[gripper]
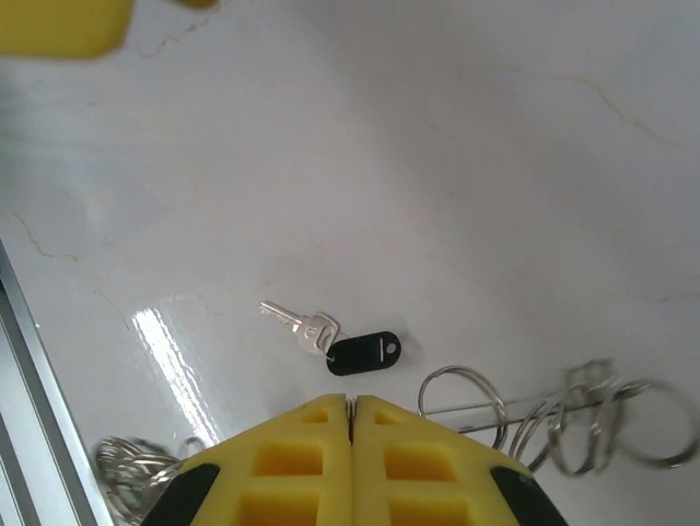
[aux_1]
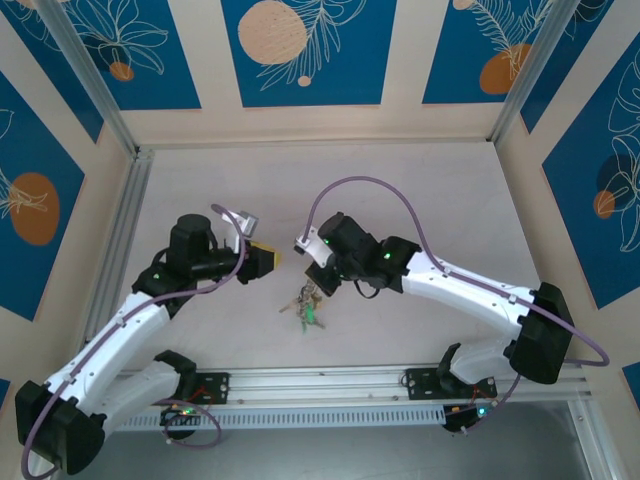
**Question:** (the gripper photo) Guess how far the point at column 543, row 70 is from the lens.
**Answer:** 30.5 centimeters.

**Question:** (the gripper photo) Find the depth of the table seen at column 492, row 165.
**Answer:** 28.9 centimeters.

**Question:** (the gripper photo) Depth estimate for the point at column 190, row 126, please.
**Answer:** 31.0 centimeters.

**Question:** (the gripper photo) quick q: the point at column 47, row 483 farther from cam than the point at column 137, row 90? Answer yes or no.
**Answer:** No.

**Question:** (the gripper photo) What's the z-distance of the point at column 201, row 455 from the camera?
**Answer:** 6.7 centimeters.

